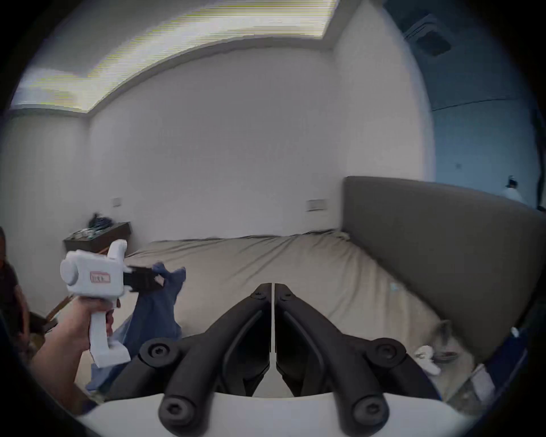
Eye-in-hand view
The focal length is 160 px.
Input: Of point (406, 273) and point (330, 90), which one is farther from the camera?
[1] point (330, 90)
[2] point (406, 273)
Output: 1
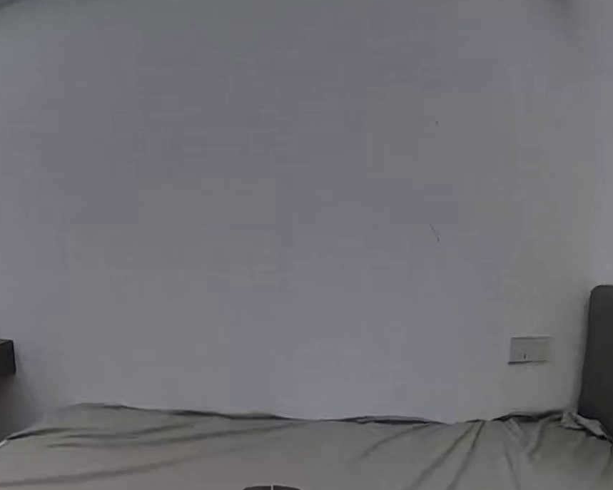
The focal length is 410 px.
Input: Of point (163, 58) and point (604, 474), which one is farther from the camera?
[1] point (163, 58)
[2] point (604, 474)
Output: 1
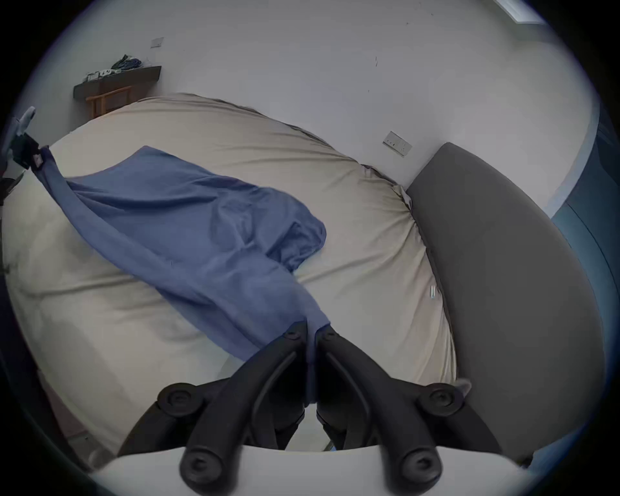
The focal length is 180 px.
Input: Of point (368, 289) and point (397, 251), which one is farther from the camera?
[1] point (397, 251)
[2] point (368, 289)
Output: 1
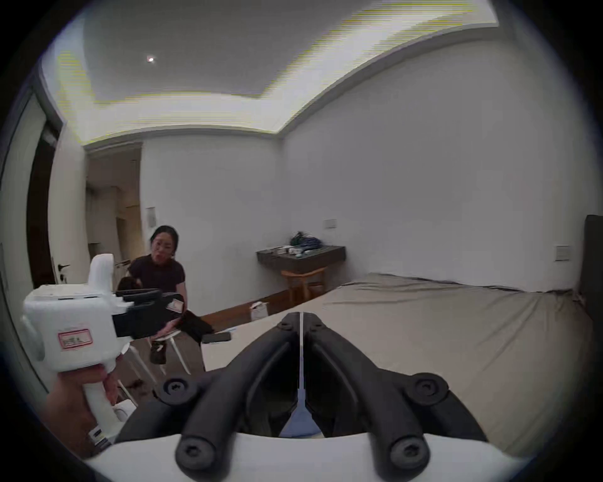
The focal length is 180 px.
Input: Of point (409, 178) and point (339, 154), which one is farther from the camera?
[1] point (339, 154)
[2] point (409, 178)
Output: 1
